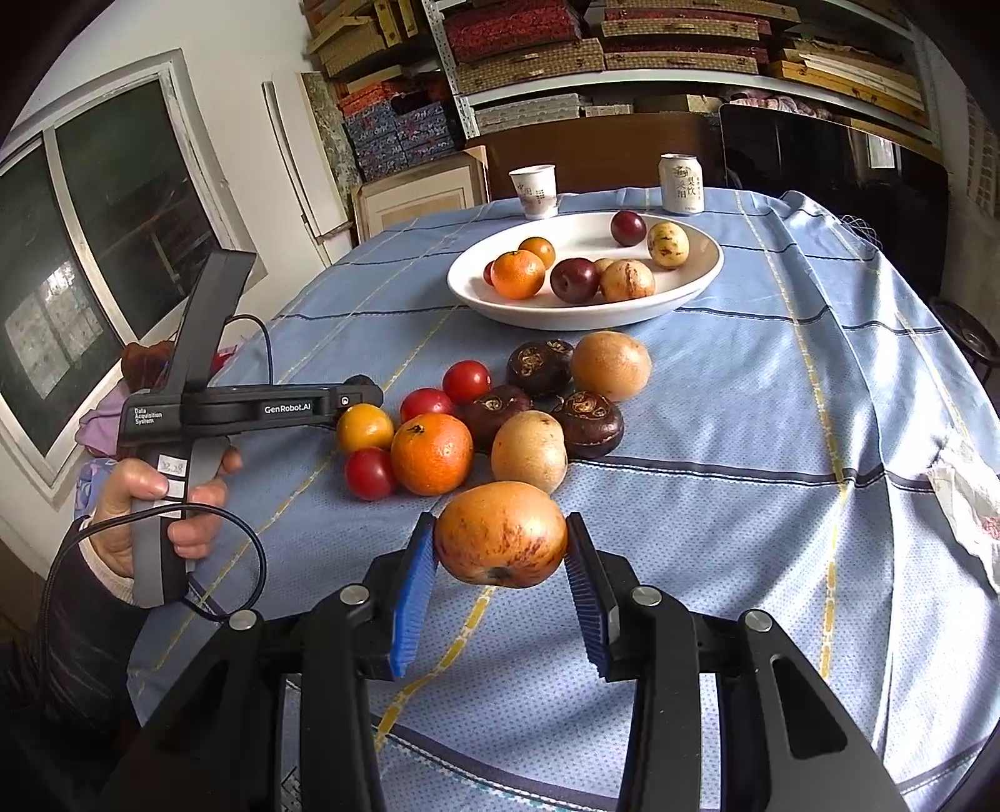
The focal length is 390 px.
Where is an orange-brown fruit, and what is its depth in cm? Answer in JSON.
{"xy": [501, 543], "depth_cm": 10.3}
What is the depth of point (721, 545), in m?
0.145
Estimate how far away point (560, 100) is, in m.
0.999
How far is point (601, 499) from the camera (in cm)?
18.0
